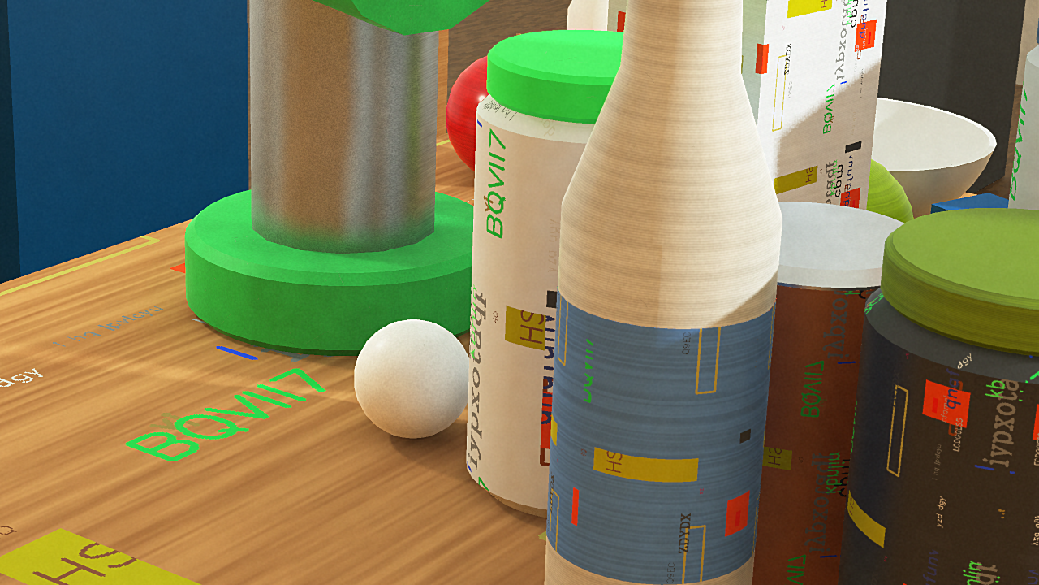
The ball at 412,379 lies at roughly 72.7 cm from the camera.
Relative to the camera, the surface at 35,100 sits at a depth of 232.4 cm.
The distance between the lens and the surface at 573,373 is 56.1 cm.
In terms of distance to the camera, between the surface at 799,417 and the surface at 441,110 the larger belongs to the surface at 441,110.
